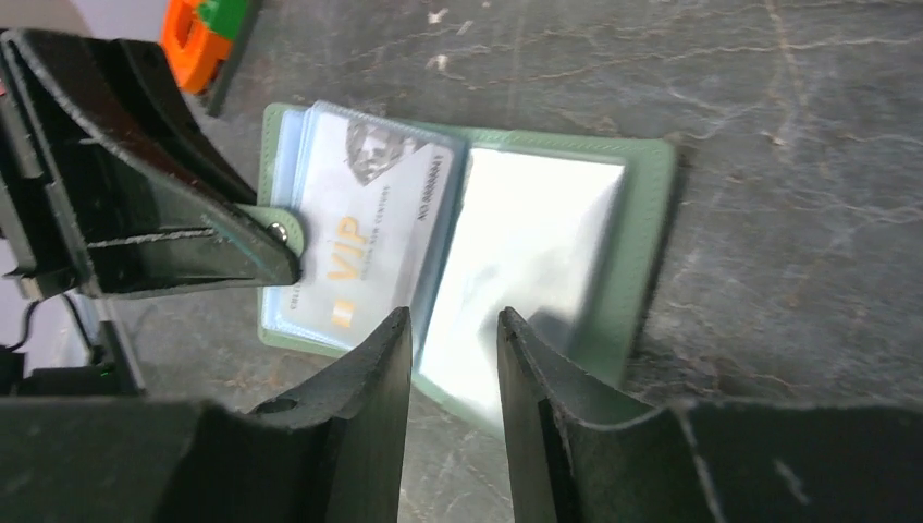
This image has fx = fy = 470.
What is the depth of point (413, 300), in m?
0.184
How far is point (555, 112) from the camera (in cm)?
16.9
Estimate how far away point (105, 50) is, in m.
0.189
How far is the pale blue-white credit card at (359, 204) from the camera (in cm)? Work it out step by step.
True size ~ 9.4 cm
Edges: (325, 344), (381, 118)
Apparent size = sqrt((381 - 325)**2 + (344 - 118)**2) = 233 px
Distance from the camera = focal length * true size / apparent size = 470 * 9.4 / 233 = 19.0 cm
